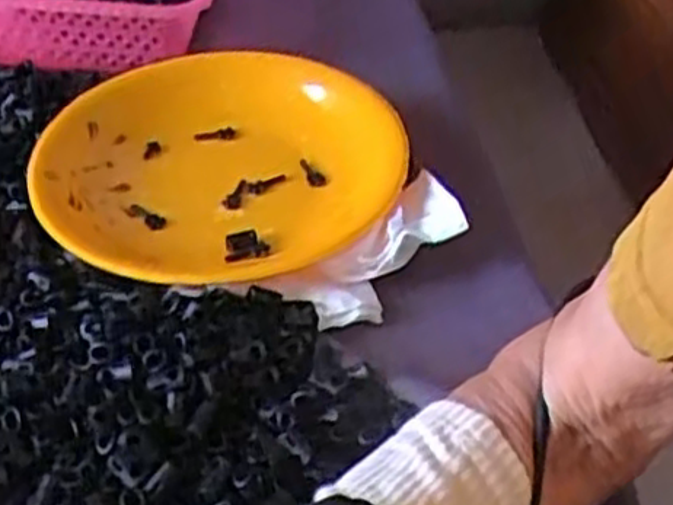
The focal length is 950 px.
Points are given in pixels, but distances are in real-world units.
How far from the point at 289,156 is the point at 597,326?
36.6 centimetres

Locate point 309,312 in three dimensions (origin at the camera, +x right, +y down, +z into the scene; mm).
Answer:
(-16, 35, 554)

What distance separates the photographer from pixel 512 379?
384mm

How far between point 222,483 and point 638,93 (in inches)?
64.01

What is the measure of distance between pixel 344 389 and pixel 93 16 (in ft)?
1.316

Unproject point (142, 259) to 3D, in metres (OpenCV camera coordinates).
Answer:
(-0.118, 0.004, 0.573)

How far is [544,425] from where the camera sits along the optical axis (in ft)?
1.225

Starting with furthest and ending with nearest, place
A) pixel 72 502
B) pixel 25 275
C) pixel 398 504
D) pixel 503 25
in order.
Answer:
pixel 503 25 → pixel 25 275 → pixel 72 502 → pixel 398 504

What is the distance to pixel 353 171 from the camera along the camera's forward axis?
0.655 m

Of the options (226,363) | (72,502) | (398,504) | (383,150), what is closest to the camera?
(398,504)

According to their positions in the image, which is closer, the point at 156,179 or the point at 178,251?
the point at 178,251

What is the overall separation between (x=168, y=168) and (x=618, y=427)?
0.400m

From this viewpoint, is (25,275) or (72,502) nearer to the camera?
(72,502)

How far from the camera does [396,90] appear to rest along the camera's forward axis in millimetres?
1539

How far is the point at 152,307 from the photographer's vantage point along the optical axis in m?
0.517

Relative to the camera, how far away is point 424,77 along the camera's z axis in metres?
1.566

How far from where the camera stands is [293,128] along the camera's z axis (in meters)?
0.687

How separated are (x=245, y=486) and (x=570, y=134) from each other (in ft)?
4.965

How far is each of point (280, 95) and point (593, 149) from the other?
128.0 cm

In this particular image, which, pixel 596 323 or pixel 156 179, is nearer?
pixel 596 323

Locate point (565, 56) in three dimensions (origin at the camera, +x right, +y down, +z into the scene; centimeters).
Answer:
(44.1, -37.8, 182.2)

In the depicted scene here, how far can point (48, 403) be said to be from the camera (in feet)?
1.545

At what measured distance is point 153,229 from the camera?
629mm
